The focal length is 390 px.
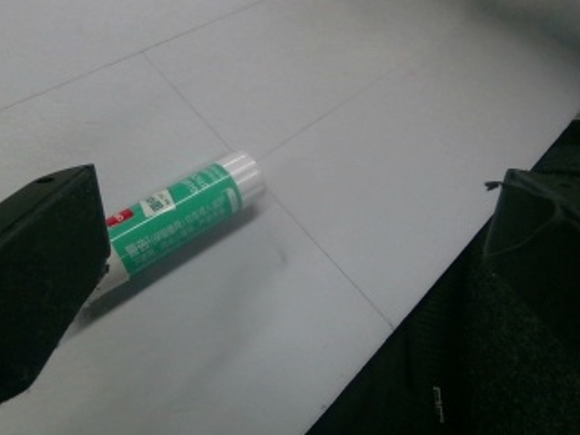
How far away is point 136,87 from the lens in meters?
0.204

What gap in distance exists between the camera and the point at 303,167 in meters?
0.212

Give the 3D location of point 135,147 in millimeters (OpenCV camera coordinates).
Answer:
(-76, -34, 189)

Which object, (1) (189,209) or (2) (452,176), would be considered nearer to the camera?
(1) (189,209)

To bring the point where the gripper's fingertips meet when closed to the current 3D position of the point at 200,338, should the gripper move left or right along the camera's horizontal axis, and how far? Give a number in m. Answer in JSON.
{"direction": "left", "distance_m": 0.037}

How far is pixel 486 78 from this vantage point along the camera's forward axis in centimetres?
29.0

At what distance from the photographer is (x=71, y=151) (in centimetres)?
18.0

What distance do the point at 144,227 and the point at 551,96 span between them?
1.017 feet

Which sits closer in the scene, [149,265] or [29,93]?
[149,265]

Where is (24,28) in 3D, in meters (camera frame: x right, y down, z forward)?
(-0.141, -0.101, 0.201)

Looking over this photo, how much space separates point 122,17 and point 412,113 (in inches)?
7.25

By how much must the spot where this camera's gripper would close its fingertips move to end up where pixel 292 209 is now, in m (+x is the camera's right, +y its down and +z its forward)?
(0.002, 0.000, 0.092)

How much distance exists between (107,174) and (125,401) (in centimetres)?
9.9

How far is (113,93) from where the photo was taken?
0.653ft

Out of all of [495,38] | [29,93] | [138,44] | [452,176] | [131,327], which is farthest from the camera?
[495,38]

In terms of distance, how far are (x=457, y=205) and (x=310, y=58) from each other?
0.126m

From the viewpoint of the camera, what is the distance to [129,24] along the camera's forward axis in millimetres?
221

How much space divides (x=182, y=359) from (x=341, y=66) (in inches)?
7.79

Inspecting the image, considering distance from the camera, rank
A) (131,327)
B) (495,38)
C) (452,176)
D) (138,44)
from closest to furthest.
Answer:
(131,327) < (138,44) < (452,176) < (495,38)

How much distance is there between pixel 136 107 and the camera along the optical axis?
0.199m

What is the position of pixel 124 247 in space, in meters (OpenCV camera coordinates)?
(-0.063, 0.011, 0.145)

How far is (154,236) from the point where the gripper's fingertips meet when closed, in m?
0.070

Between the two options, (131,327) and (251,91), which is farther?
(251,91)

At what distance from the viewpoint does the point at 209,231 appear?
0.182 meters

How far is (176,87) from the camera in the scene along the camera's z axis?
0.211 meters

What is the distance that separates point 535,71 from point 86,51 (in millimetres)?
318

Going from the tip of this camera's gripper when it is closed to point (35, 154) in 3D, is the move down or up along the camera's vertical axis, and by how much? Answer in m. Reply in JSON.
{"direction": "up", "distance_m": 0.024}
